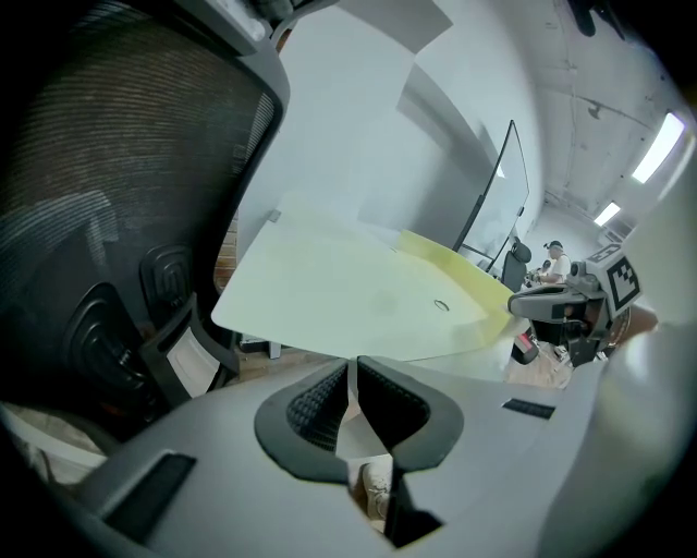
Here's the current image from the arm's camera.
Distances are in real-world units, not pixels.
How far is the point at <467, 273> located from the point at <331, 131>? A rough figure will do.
56 centimetres
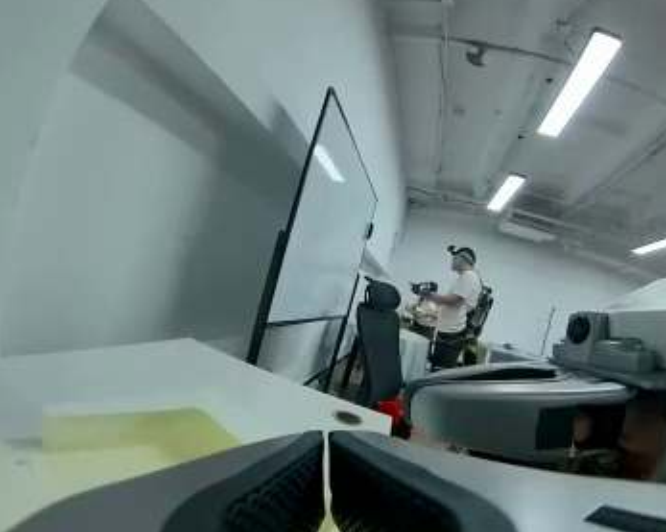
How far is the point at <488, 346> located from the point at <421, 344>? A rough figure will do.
232 centimetres
